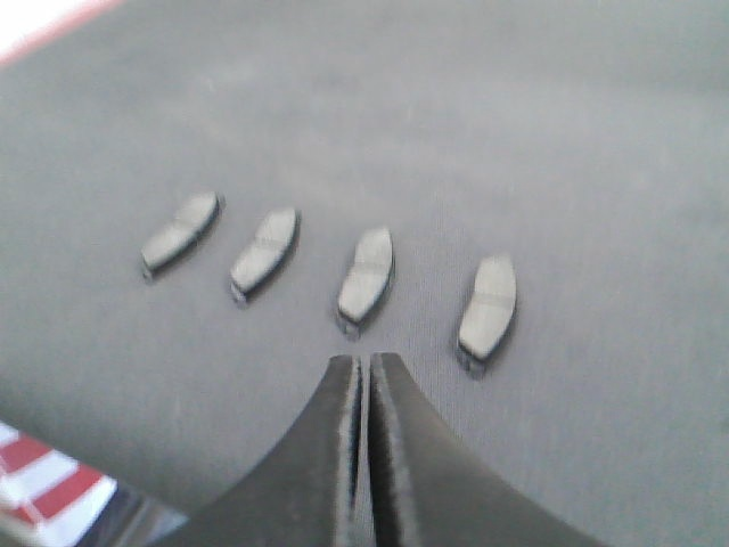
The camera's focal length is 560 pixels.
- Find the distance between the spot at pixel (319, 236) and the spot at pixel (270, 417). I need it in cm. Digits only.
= 18.7
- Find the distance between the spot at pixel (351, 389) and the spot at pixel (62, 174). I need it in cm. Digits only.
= 63.8
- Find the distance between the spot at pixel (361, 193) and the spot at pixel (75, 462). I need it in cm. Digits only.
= 33.5
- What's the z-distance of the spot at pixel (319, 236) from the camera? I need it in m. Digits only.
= 0.526
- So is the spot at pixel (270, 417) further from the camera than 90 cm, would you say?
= no
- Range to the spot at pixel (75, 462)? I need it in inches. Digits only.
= 15.8
